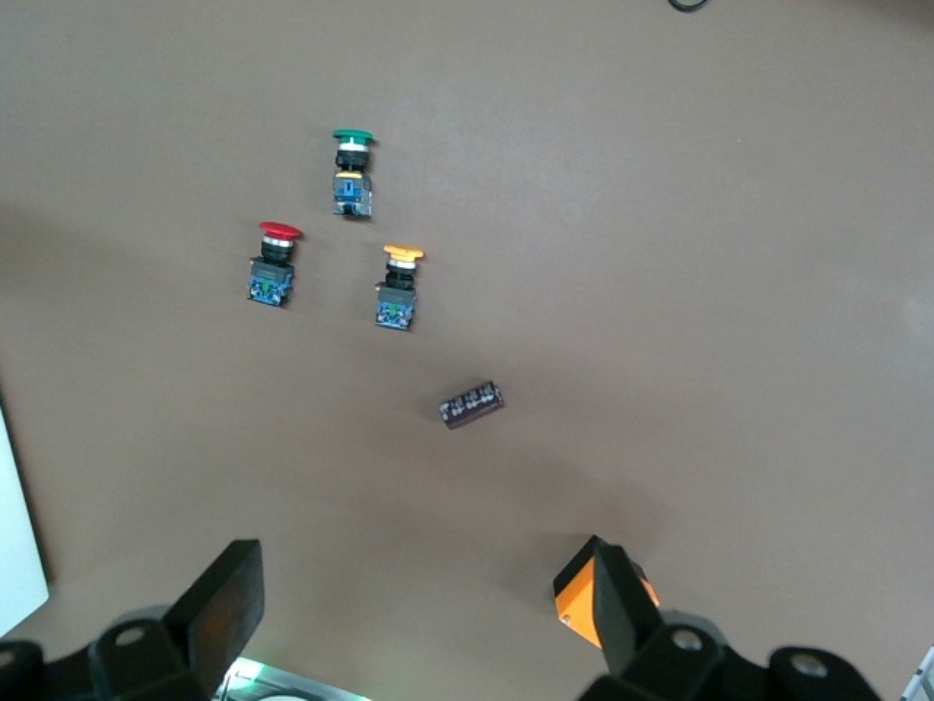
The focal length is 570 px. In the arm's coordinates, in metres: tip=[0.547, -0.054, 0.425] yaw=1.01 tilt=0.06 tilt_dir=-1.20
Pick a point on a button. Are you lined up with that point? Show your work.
Button: at (353, 165)
Going straight down, the gripper lands at: (471, 342)
Gap right in the picture ≈ -0.107 m
Gap up in the picture ≈ 0.172 m
Picture right, in the arm's axes = (cos(yaw), sin(yaw)) = (cos(1.01), sin(1.01)) = (0.532, 0.847)
Picture up, in the arm's axes = (-sin(yaw), cos(yaw)) = (-0.847, 0.532)
Move = gap right × picture right + gap up × picture up = -0.107 × (0.532, 0.847) + 0.172 × (-0.847, 0.532) = (-0.203, 0.001) m
Target = tip + move = (0.547, -0.054) + (-0.203, 0.001) = (0.344, -0.053) m
Length of the move = √((-0.203)² + 0.001²) = 0.203 m
Lined up (within 0.02 m)? 0.203 ≥ 0.02, so no
